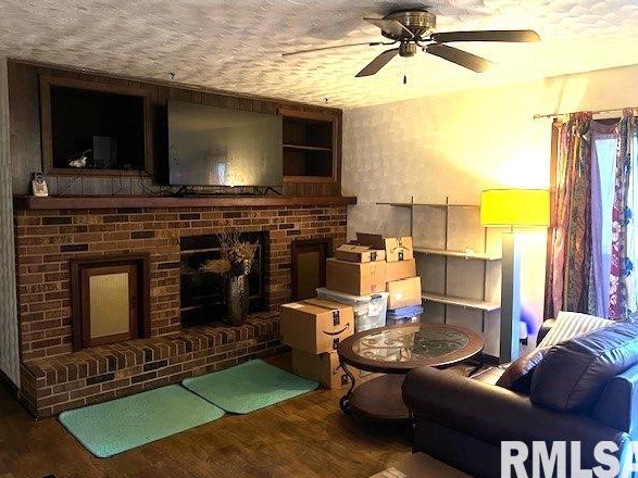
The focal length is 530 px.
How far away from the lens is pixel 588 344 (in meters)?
2.03

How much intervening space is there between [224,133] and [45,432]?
251 cm

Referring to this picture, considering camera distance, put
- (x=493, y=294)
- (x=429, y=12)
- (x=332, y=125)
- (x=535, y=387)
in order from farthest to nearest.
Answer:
1. (x=332, y=125)
2. (x=493, y=294)
3. (x=429, y=12)
4. (x=535, y=387)

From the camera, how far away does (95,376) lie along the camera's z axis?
3.65 meters

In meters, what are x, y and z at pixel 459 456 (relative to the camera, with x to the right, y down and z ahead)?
(0.60, 0.94, 2.30)

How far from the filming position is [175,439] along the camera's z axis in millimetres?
3171

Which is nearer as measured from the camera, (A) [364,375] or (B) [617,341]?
(B) [617,341]

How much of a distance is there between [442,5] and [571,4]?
58cm

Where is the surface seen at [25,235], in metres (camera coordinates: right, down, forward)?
(-1.96, -0.03, 3.54)

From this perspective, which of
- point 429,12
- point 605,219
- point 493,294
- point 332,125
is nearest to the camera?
point 429,12

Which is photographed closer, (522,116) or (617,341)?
(617,341)

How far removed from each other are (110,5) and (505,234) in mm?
2873

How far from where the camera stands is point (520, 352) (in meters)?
4.10

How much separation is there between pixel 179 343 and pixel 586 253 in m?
3.03

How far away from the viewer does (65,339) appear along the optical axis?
378 centimetres

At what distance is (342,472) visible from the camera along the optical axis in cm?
282

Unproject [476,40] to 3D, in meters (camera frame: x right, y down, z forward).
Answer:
(0.68, -0.85, 2.28)

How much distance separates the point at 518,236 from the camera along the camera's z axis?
3808 mm

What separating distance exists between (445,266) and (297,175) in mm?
1827

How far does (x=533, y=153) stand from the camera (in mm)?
4056

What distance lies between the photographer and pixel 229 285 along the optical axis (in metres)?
4.52

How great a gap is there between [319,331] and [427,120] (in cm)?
216

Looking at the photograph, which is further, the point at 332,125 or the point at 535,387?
the point at 332,125
